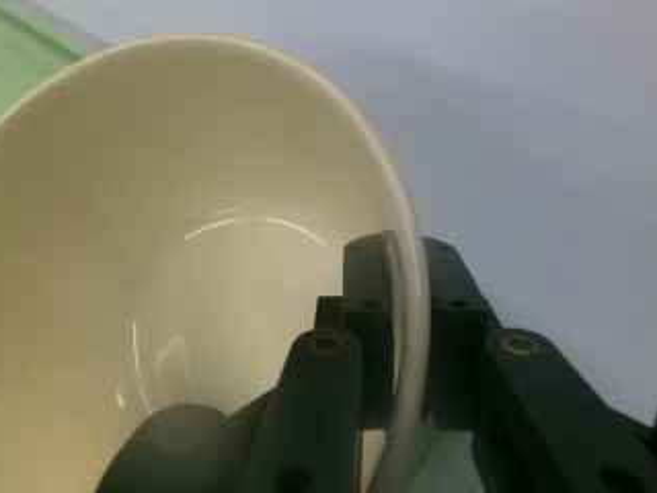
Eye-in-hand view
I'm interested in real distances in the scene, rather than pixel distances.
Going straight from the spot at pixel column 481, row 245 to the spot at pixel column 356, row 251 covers 0.050 m.
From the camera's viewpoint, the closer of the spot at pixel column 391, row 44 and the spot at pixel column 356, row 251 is the spot at pixel column 356, row 251.
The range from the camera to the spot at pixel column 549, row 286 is 0.116 m.
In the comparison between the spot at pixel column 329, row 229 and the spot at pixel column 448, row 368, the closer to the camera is the spot at pixel column 448, row 368.
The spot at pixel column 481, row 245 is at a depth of 0.125 m.
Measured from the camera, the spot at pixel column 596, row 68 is 0.126 m away.
